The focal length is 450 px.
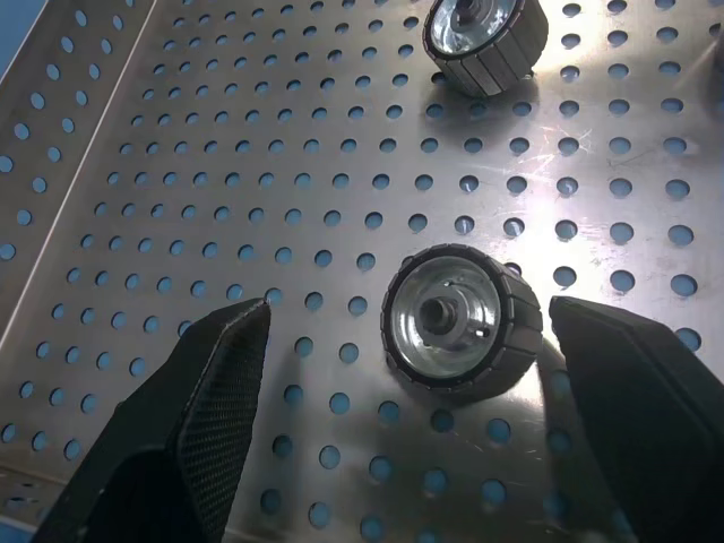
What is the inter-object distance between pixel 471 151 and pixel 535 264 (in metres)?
0.04

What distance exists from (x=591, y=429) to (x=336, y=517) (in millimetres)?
69

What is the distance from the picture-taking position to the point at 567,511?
104 mm

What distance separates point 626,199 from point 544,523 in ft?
0.30

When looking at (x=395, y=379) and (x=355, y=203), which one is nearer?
(x=395, y=379)

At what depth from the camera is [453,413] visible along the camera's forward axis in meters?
0.12

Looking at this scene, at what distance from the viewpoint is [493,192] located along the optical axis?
0.14 metres

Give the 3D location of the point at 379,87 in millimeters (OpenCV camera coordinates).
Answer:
(6, -71, 167)

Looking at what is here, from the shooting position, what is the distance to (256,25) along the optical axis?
0.20m

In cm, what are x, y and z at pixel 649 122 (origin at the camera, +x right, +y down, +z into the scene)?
(8.7, -4.7, 13.3)

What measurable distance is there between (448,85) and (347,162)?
0.150ft

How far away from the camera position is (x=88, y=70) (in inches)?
7.77

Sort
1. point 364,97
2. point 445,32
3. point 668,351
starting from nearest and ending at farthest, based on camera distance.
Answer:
point 668,351 < point 445,32 < point 364,97

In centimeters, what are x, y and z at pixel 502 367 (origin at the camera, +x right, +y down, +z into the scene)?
(3.1, 2.0, 9.8)

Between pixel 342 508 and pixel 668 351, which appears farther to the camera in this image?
pixel 342 508

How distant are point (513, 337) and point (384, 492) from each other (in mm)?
55

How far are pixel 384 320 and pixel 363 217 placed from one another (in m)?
0.05

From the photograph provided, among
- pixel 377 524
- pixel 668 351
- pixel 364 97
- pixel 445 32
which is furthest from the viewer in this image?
pixel 364 97

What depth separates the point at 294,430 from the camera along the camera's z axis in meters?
0.13

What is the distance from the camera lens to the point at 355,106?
0.548 ft

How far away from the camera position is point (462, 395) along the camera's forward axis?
120mm

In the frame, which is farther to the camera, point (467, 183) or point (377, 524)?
point (467, 183)

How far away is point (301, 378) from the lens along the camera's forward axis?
5.25 inches
